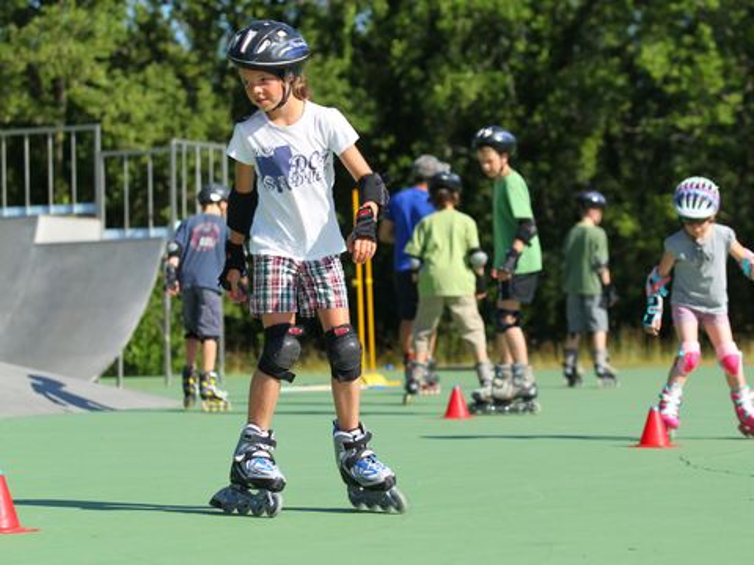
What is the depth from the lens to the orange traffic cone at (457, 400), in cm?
1117.2
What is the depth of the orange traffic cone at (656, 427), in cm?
876.6
